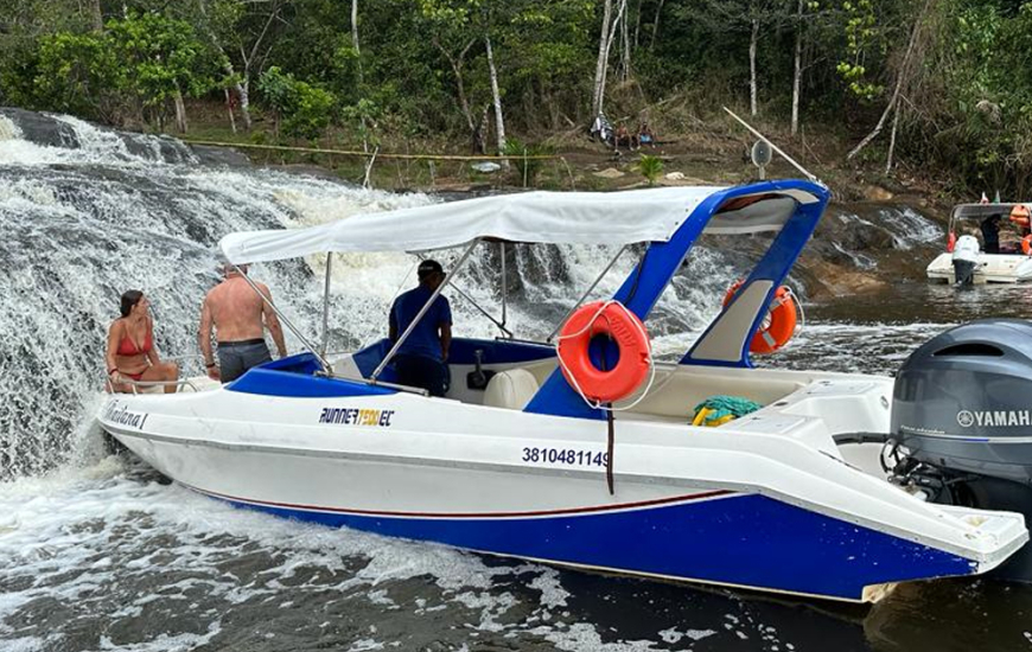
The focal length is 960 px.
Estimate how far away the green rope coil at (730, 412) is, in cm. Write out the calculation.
Edges: (691, 424), (757, 402)
Physical size: about 38.2 cm
Size in pixels = sqrt((757 - 691)^2 + (424 - 402)^2) = 70 px
Depth = focal length * physical size / size in pixels = 960 * 38.2 / 70 = 523.9 cm
